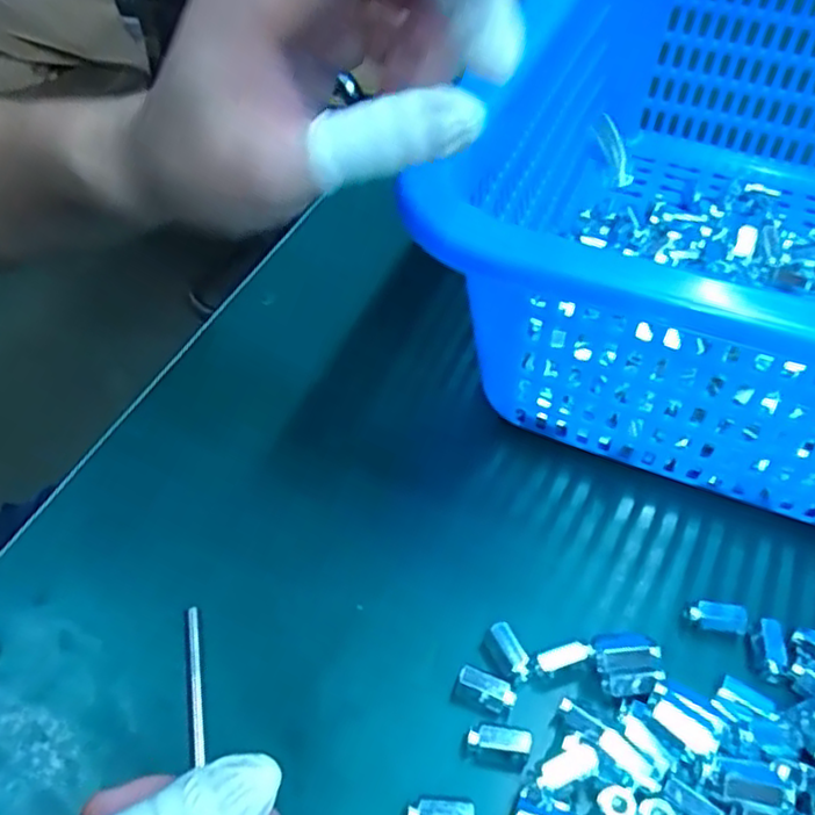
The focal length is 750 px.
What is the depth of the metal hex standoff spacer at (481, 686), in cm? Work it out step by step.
Edge pixels: (455, 681), (515, 703)
True size ~ 2.3 cm
Size in pixels = sqrt((515 - 455)**2 + (703 - 681)**2) = 64 px
Distance = focal length * true size / size in pixels = 750 * 2.3 / 64 = 27.0 cm
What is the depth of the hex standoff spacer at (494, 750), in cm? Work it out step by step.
Edge pixels: (465, 738), (530, 754)
True size ~ 2.3 cm
Size in pixels = sqrt((530 - 465)**2 + (754 - 738)**2) = 67 px
Distance = focal length * true size / size in pixels = 750 * 2.3 / 67 = 25.7 cm
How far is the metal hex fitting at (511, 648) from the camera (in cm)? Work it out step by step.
Edge pixels: (494, 623), (525, 681)
True size ~ 2.4 cm
Size in pixels = sqrt((525 - 494)**2 + (681 - 623)**2) = 66 px
Distance = focal length * true size / size in pixels = 750 * 2.4 / 66 = 27.3 cm
